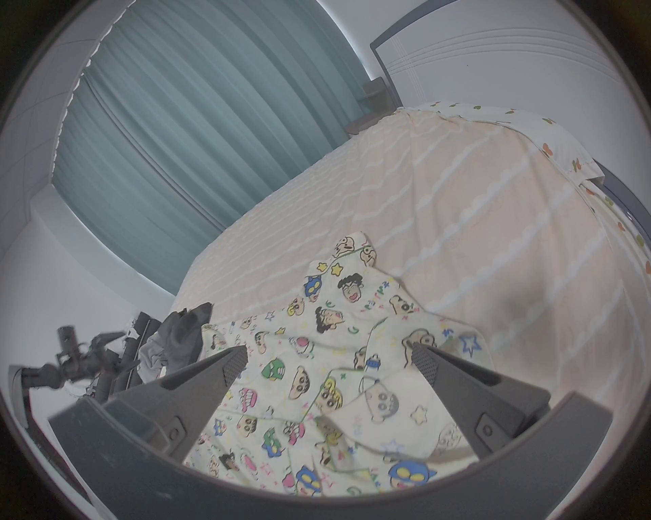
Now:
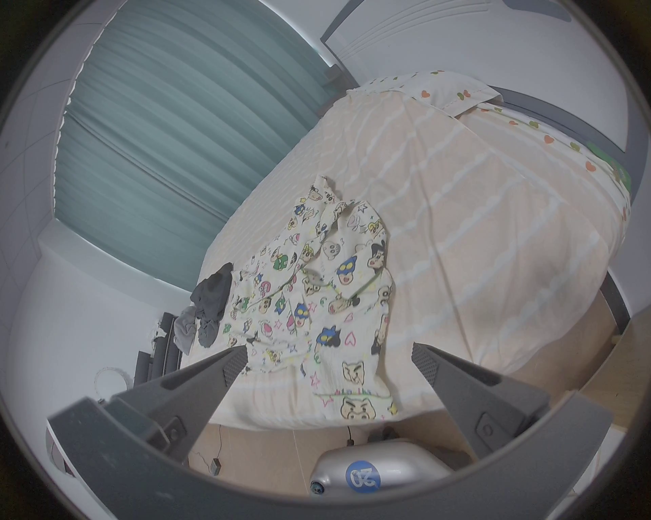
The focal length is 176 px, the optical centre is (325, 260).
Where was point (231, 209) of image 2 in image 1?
[230, 219]
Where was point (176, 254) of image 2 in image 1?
[163, 254]
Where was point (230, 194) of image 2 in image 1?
[232, 202]
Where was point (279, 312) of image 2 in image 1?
[269, 453]
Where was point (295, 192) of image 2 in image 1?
[311, 233]
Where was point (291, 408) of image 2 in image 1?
out of view
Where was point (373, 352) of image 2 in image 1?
out of view
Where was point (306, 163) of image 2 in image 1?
[331, 190]
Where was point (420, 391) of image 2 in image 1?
out of view
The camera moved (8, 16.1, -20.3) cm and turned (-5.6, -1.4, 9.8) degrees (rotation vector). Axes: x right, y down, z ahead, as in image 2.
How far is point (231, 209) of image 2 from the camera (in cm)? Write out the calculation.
In image 1: (230, 219)
Lens distortion: too large to triangulate
Depth by eye ~ 170.2 cm
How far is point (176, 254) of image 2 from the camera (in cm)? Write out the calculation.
In image 1: (163, 254)
Lens distortion: too large to triangulate
Depth by eye ~ 187.8 cm
